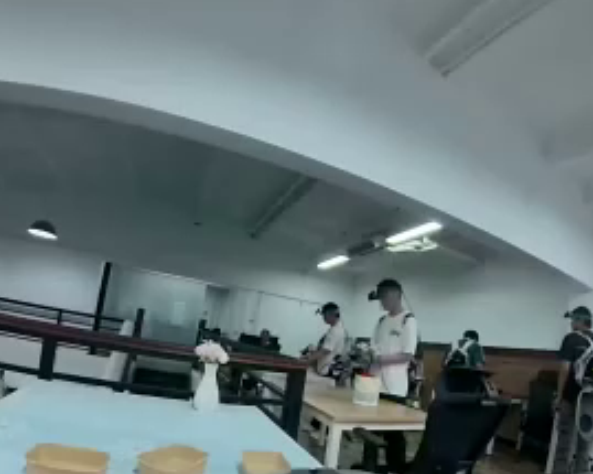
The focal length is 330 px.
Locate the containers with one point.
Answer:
(173,464)

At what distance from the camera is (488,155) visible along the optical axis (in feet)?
8.85

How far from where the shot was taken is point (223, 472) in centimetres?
66.3

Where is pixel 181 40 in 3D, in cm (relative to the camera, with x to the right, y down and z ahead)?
(-66.9, -118.3, 186.8)

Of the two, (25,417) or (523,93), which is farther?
(523,93)

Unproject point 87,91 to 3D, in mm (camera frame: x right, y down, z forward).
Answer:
(-1067, -790, 1565)

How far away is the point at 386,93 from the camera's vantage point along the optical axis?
237.9 cm

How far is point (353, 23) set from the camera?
244.9cm

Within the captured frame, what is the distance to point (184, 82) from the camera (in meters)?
1.79

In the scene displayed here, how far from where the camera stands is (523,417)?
3411 mm

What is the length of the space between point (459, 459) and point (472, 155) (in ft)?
7.58

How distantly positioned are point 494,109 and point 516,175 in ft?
2.23

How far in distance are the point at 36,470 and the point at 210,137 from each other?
172.5 centimetres

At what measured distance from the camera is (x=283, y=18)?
2.21 m

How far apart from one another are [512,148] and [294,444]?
10.640 feet

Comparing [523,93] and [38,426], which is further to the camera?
[523,93]

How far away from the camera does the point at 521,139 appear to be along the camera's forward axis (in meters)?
3.01

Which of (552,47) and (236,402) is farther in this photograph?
(552,47)
